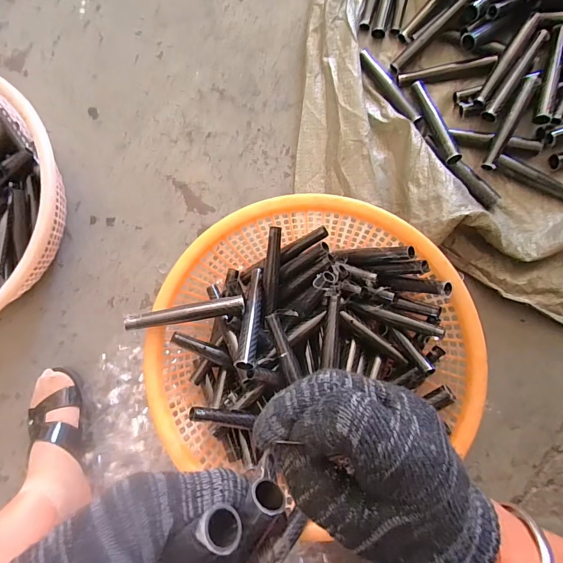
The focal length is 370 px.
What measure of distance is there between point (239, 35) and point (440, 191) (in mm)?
435

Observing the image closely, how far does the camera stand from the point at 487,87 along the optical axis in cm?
55.2

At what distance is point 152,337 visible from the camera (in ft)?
1.549

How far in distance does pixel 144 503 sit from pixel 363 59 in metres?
0.643

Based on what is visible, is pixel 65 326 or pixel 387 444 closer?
pixel 387 444

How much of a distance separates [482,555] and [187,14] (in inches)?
31.31

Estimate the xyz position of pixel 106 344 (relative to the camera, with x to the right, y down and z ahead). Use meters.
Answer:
(-0.286, 0.102, 0.599)

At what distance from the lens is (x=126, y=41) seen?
2.119 feet

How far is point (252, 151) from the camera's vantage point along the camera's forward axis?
2.005ft

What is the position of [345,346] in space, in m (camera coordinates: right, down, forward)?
(0.090, 0.091, 0.521)

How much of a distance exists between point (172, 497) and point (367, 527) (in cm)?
9.3

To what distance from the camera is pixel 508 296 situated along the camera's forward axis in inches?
21.30

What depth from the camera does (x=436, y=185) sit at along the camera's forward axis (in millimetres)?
507

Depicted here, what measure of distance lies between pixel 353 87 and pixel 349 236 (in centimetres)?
23.5

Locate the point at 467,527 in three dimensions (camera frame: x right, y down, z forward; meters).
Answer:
(0.087, 0.115, 0.174)

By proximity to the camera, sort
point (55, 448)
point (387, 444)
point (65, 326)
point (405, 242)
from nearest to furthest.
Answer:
point (387, 444) < point (405, 242) < point (55, 448) < point (65, 326)

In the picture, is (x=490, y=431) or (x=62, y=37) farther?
(x=62, y=37)

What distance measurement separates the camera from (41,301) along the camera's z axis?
0.621m

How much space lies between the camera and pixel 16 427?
604mm

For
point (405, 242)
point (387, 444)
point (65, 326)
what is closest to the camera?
point (387, 444)

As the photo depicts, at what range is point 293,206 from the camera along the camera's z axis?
0.475 metres

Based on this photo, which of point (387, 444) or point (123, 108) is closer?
point (387, 444)

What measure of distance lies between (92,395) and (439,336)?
511 millimetres
